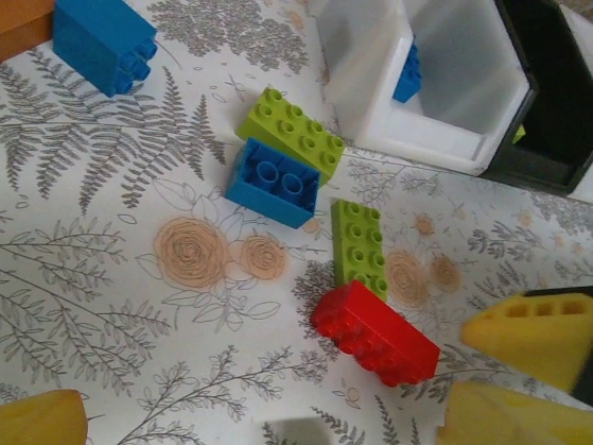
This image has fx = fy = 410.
(1) How far away does the small blue plastic brick at (103, 37) sit from the point where this was shot? In mm, please. Roughly is fine.
Solution: 199 mm.
(2) To line the hand up with the small blue plastic brick at (103, 37), how far left or right, and how far up or down? In mm, please. Roughly is fine.
Solution: 77 mm left, then 80 mm up.
(3) To center the gripper on the blue lego at (407, 87), go left or right?
Solution: Right.
(4) What's the camera's distance to the blue lego at (407, 87)? In mm, please. Roughly is fine.
Solution: 333 mm.
